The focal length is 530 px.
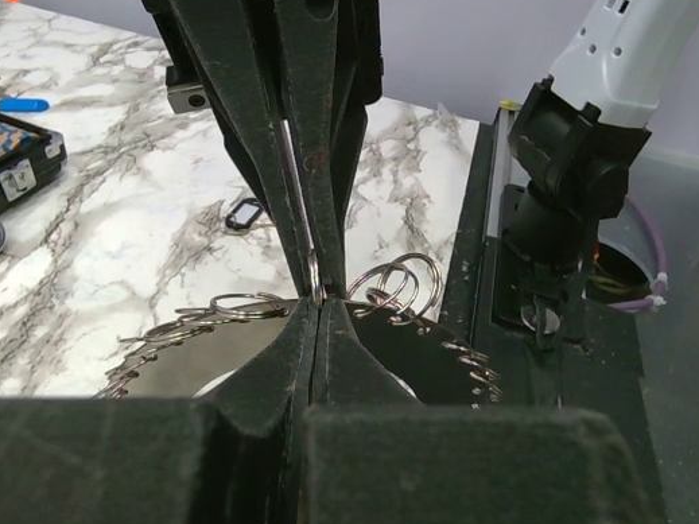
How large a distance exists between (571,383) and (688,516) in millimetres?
98

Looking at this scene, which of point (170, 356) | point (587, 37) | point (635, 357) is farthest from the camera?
point (635, 357)

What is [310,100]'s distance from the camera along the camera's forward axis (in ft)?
0.447

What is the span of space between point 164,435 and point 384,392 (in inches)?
2.15

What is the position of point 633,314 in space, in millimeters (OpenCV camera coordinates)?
(234, 43, 434)

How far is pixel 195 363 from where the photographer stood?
0.162m

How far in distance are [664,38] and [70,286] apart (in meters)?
0.422

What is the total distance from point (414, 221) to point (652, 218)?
0.265m

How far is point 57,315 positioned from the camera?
1.147ft

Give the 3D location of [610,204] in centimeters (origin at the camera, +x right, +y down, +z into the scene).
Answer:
(19.1, -4.2, 38.3)

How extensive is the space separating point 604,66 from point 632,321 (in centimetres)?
20.6

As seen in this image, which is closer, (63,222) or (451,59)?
(63,222)

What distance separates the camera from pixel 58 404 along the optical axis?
34mm

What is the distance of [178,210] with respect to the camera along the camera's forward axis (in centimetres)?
44.8

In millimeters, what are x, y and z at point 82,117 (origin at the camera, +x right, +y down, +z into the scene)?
(-276, -149, 535)

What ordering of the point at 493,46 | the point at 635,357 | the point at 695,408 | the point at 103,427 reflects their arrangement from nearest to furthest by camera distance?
the point at 103,427 < the point at 695,408 < the point at 635,357 < the point at 493,46

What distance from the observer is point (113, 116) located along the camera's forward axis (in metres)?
0.546

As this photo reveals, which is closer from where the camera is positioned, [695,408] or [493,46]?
[695,408]

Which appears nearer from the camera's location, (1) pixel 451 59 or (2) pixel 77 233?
(2) pixel 77 233

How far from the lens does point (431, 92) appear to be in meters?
0.708

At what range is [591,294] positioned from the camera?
0.453 m

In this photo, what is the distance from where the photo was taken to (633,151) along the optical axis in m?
0.369

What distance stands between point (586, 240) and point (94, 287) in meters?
0.381
